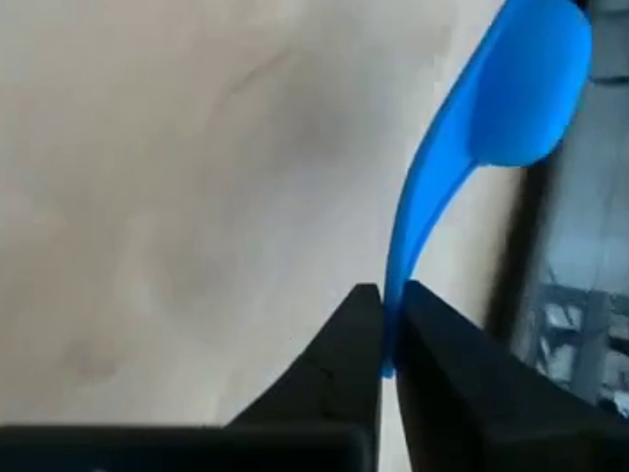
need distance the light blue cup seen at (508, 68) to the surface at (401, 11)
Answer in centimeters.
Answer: 8.5 centimeters
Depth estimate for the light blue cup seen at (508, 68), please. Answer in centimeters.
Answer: 12.5 centimeters
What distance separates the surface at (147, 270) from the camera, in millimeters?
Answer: 123 millimeters
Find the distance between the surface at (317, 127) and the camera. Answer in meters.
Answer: 0.166 meters
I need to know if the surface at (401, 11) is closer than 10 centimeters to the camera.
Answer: no
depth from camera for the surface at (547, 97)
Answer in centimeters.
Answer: 12.6 centimeters
